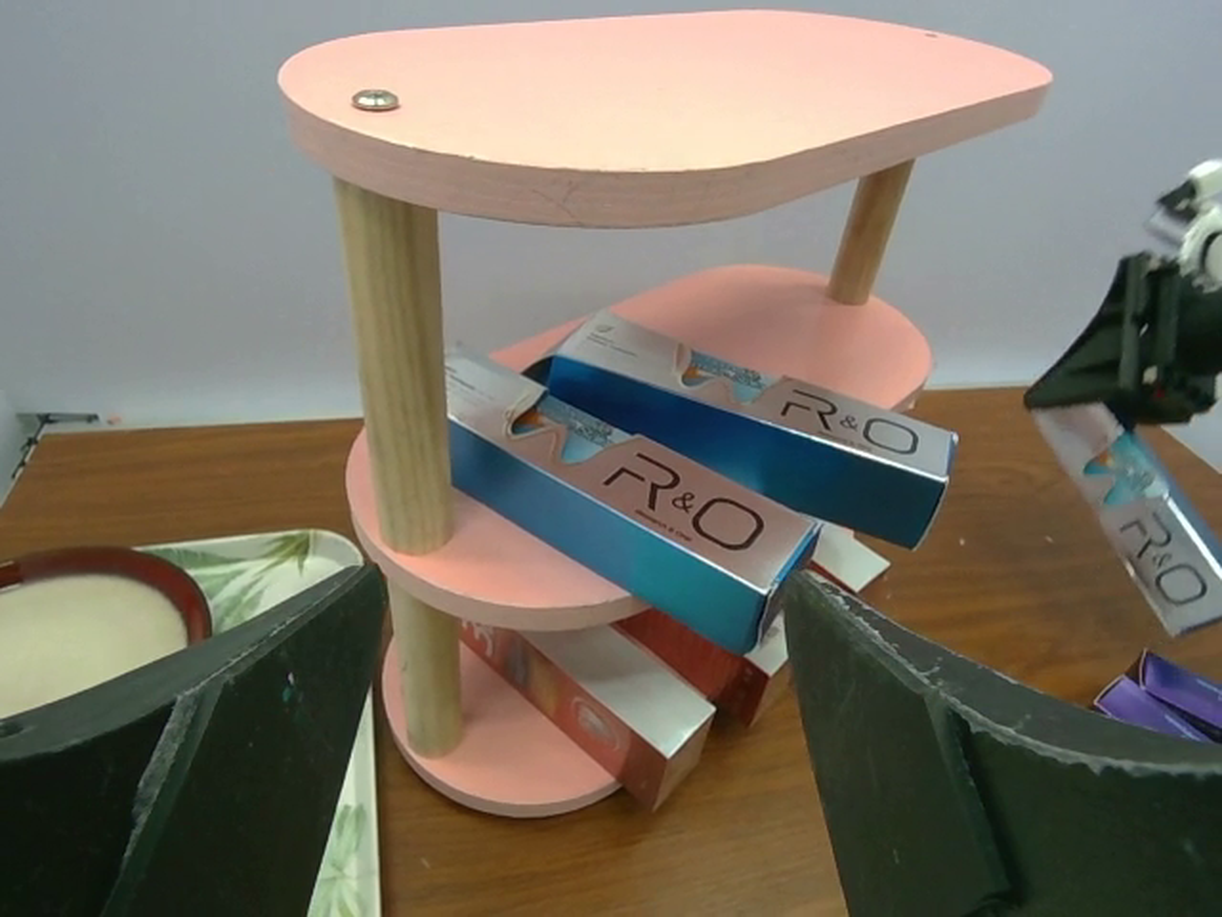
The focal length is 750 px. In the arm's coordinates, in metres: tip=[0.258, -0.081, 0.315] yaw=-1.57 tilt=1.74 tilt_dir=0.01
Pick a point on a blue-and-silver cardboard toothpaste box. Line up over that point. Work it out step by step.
Blue-and-silver cardboard toothpaste box: at (680, 535)
Going straight down, the gripper lands: below the image
Offset right in the image ~ 0.037 m
Offset up in the image ~ 0.094 m
Image right, in the arm's axes = (cos(yaw), sin(yaw)) = (cos(-1.57), sin(-1.57)) = (0.001, -1.000)
Image up, in the arm's axes = (-sin(yaw), cos(yaw)) = (1.000, 0.001)
Move = offset right * image right + offset up * image up = 0.037 * (0.001, -1.000) + 0.094 * (1.000, 0.001) = (0.094, -0.037) m
New position = tip + move = (0.258, -0.081) + (0.094, -0.037) = (0.352, -0.118) m
Length of the move = sqrt(0.094**2 + (-0.037)**2) = 0.101 m
Lined up before the move (within 0.02 m)? 0.101 >= 0.02, so no
